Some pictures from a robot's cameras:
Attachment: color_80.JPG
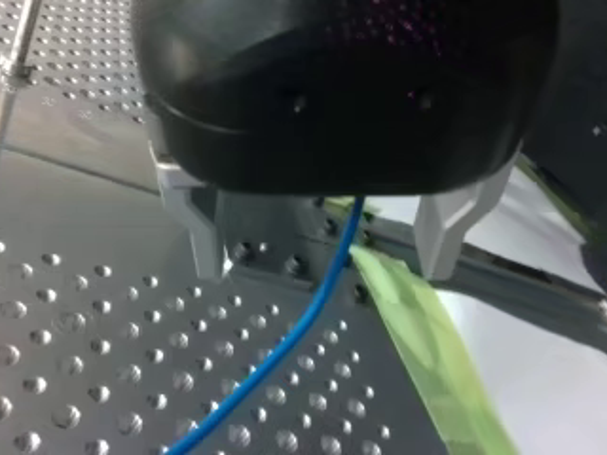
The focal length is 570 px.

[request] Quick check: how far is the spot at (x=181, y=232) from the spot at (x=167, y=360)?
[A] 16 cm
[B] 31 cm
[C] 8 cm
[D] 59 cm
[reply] [C] 8 cm
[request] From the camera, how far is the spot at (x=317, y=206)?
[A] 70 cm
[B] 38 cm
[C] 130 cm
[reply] [B] 38 cm
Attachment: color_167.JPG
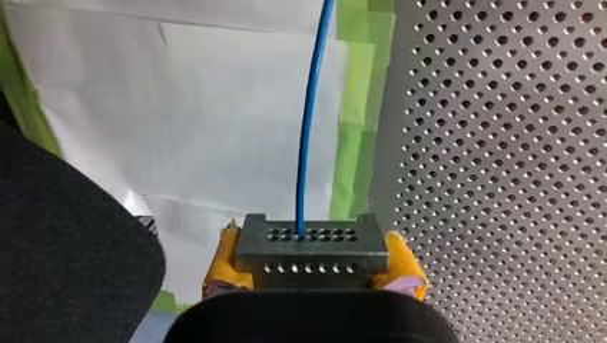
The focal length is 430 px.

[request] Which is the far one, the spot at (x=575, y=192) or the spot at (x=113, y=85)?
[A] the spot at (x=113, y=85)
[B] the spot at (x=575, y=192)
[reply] [A] the spot at (x=113, y=85)
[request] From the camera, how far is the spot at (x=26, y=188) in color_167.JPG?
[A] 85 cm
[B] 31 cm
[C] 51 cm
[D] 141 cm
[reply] [C] 51 cm
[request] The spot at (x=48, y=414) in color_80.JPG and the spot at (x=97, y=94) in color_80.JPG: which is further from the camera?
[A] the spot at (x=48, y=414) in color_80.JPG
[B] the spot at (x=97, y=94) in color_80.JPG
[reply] [B] the spot at (x=97, y=94) in color_80.JPG
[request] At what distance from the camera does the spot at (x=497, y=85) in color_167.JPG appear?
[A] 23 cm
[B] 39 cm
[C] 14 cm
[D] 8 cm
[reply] [B] 39 cm
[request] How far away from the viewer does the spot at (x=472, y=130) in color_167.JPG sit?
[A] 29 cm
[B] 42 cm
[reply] [B] 42 cm
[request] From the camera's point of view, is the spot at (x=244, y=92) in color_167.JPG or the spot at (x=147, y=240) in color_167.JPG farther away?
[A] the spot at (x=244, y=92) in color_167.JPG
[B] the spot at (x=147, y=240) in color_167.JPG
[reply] [B] the spot at (x=147, y=240) in color_167.JPG
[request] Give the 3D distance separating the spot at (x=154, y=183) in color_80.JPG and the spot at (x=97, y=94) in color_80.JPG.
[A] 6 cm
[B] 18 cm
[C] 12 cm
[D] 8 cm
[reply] [D] 8 cm
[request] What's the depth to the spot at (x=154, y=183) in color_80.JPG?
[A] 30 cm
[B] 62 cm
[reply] [A] 30 cm
